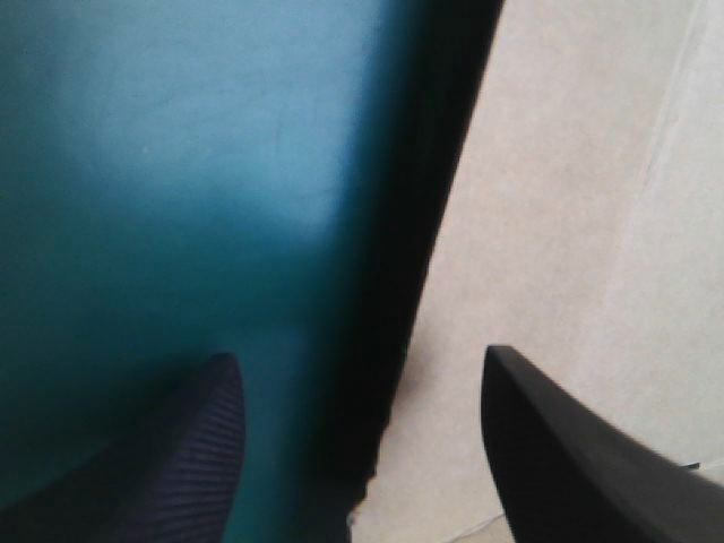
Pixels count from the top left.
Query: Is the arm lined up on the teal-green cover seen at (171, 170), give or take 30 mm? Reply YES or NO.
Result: NO
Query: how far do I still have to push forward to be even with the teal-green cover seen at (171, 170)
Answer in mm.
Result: 7 mm
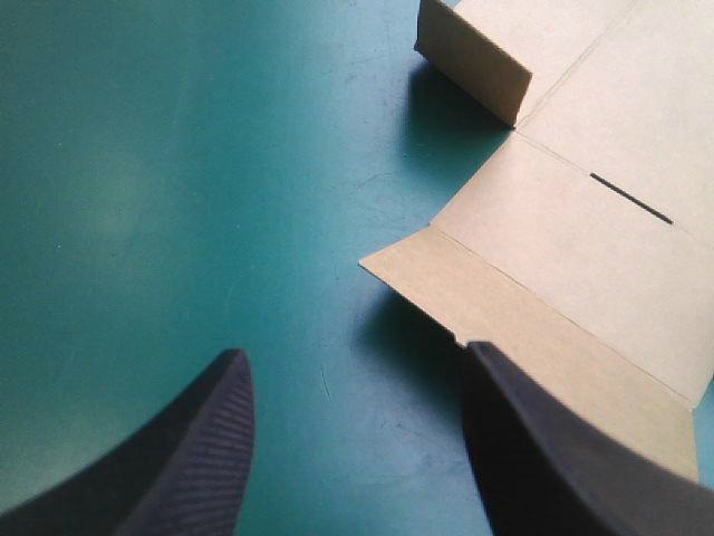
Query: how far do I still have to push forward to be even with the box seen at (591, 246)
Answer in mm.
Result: 227 mm
